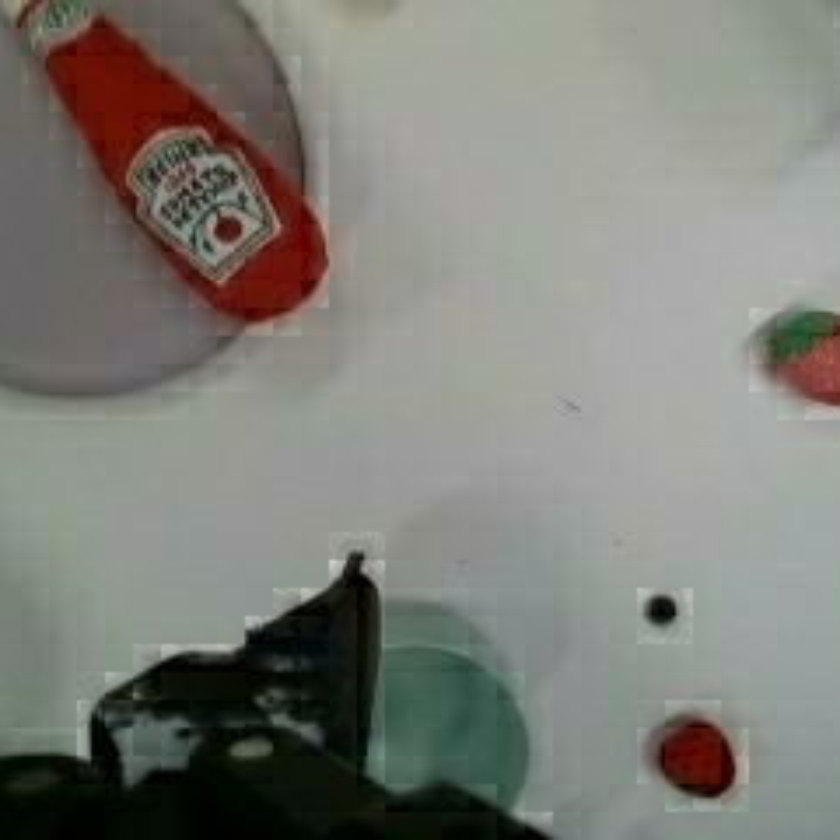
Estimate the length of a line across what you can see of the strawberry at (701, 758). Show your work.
Real span ≈ 3.5 cm
Edges: (676, 784), (723, 737)
Span in pixels = √((723 − 676)² + (784 − 737)²) = 66 px
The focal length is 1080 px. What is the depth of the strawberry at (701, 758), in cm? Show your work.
Depth = focal length × real span / span in pixels = 1080 × 3.5 / 66 = 57.3 cm
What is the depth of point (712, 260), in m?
0.559
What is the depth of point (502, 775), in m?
0.551
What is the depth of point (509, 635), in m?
0.557
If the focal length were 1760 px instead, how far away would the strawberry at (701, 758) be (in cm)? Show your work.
Depth = focal length × real span / span in pixels = 1760 × 3.5 / 66 = 93.3 cm
